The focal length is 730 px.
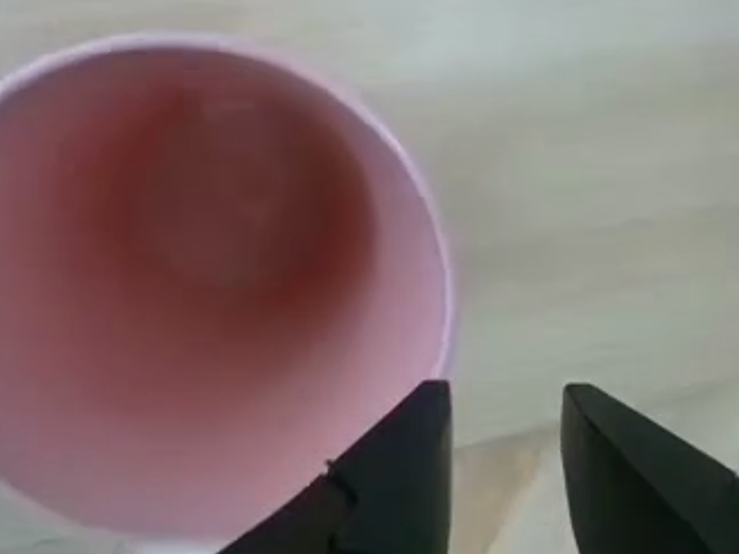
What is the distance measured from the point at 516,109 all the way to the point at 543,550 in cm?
20.1

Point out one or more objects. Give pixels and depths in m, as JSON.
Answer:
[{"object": "pink-red cup", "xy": [166, 258], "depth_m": 0.216}]

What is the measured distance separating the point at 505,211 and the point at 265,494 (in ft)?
0.43

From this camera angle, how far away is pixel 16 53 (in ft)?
0.66

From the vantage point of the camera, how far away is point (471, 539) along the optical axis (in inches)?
12.22

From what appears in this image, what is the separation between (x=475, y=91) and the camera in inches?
8.55

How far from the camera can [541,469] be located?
0.31 metres

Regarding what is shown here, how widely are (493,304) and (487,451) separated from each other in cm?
9.0

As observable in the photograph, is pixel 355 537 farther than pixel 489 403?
No

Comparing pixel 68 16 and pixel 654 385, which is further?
pixel 654 385

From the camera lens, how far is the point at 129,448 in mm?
139

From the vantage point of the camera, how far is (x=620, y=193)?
23.1 centimetres

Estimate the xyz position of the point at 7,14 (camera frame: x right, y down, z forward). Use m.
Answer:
(-0.093, -0.068, 0.200)

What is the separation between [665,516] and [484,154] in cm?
16.9

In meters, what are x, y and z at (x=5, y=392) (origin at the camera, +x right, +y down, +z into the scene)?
(-0.060, 0.019, 0.127)

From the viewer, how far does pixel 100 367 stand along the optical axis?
0.15 metres

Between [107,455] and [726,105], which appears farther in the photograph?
[726,105]

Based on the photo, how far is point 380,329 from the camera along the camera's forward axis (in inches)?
5.83
